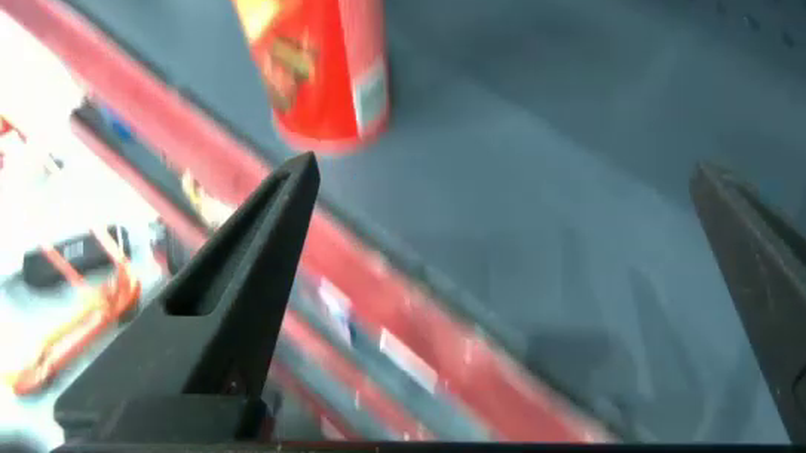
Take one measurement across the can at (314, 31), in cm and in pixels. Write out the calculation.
Actual size ≈ 6.2 cm
Endpoints: (245, 36), (384, 28)
Apparent size = √((384 − 245)² + (36 − 28)²) = 139 px
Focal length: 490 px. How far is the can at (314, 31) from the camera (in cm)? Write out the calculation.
Depth = focal length × actual size ÷ apparent size = 490 × 6.2 ÷ 139 = 21.9 cm
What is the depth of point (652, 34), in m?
0.357
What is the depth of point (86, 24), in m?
0.300
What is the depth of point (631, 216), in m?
0.274
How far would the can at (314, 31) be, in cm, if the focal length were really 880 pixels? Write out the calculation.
Depth = focal length × actual size ÷ apparent size = 880 × 6.2 ÷ 139 = 39.3 cm
